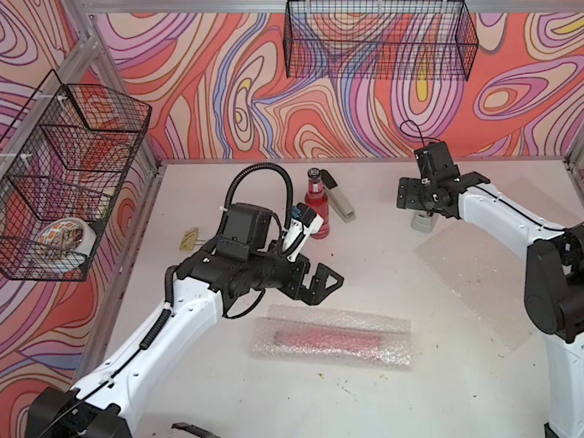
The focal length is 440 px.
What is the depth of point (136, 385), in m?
0.439
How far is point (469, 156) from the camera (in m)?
1.262
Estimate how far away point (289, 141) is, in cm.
121.7
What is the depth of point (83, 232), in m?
0.715
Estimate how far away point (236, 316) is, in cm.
67.4
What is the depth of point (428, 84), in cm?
109.2
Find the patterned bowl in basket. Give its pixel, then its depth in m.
(66, 242), 0.732 m
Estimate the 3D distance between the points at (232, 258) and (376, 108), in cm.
65.9
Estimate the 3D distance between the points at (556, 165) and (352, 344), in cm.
80.4
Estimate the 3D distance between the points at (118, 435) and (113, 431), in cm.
0.6
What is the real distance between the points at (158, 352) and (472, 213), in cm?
49.3
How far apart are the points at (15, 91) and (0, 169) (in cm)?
14.7
